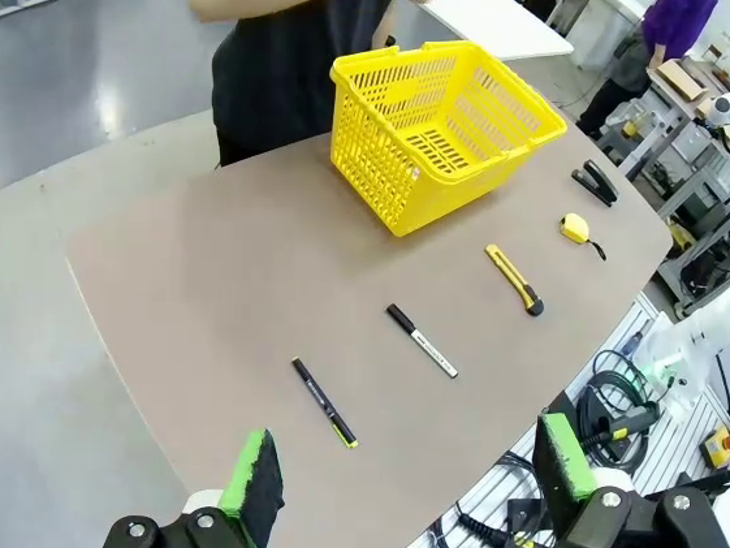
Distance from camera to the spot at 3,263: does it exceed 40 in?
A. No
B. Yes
B
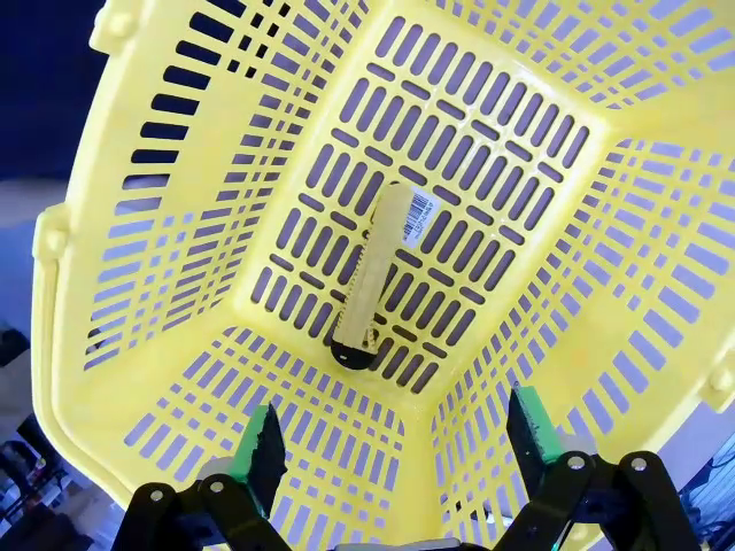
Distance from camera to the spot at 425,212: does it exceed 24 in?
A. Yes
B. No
B
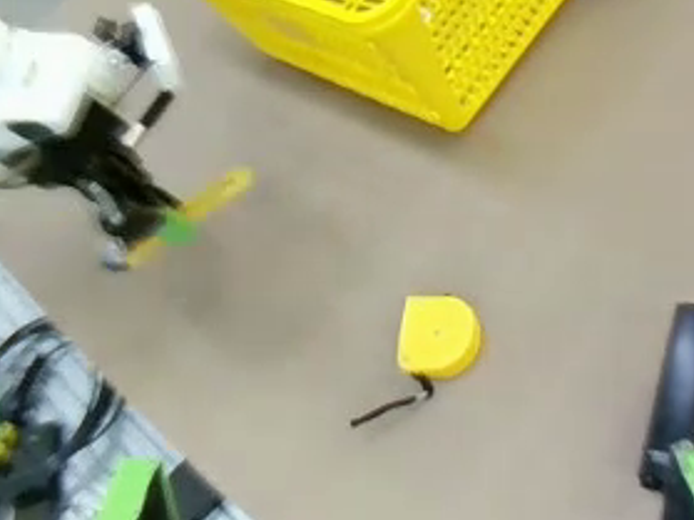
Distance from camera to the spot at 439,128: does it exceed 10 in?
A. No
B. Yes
B
